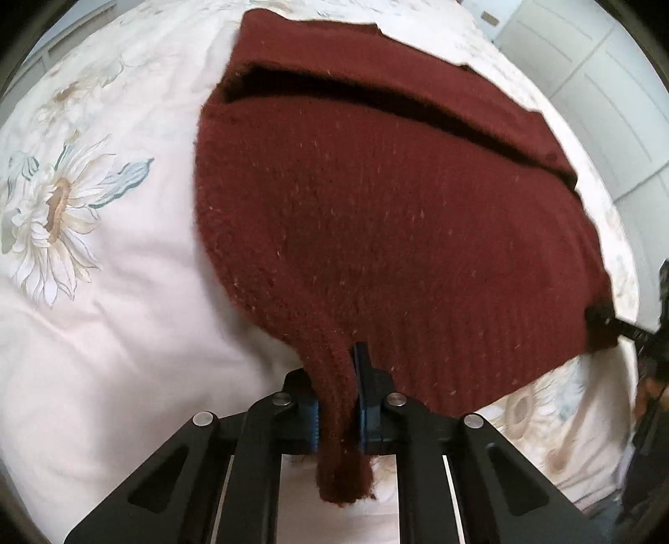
Tell me the distance between the camera and the surface at [394, 299]. Give it in centimetres. Answer: 12.6 cm
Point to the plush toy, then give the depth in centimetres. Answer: not in view
Point to the sweater. Answer: [376, 218]
So how far is the surface at [304, 203] from the surface at [262, 158]? Give it in centimetres. Answer: 3.8 cm
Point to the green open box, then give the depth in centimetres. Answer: can't see any green open box
